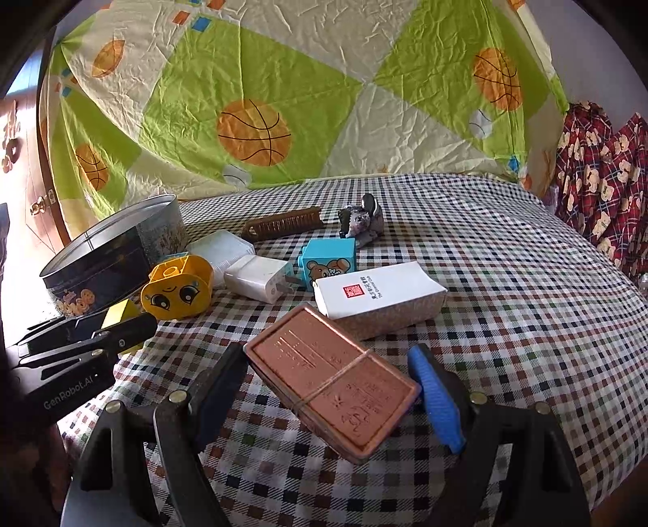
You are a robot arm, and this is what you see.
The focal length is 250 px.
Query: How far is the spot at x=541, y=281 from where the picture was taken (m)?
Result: 0.172
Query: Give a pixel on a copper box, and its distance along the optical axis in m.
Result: x=333, y=381, 0.096 meters
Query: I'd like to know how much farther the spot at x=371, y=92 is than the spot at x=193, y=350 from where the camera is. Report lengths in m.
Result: 0.231
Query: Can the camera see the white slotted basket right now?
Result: no
